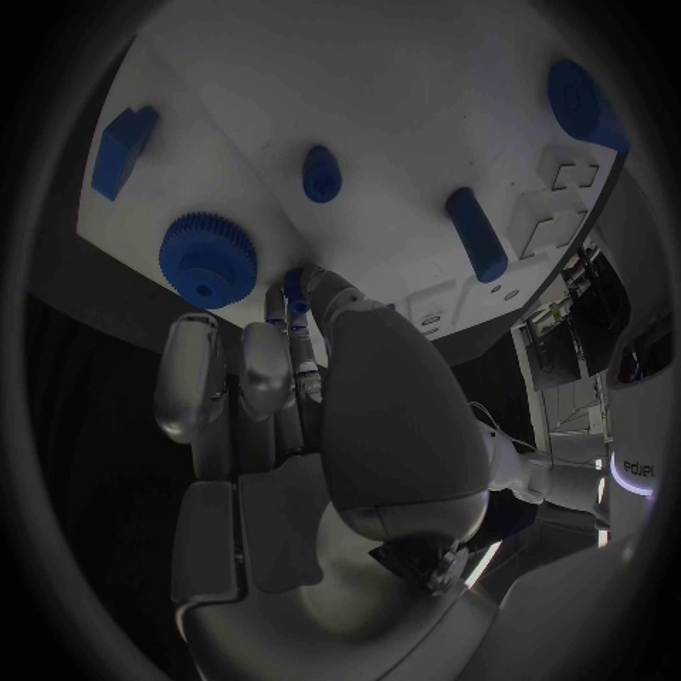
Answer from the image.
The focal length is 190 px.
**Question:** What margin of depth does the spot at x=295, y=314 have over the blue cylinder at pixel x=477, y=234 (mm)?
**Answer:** Approximately 73 millimetres.

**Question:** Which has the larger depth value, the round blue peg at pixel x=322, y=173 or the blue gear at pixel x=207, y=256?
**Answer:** The blue gear.

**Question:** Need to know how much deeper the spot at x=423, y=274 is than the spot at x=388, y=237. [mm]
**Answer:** Approximately 56 millimetres.

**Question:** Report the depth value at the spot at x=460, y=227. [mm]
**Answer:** Approximately 73 millimetres.

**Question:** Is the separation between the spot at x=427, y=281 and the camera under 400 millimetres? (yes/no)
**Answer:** Yes.

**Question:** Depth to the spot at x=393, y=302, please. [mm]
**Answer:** Approximately 187 millimetres.

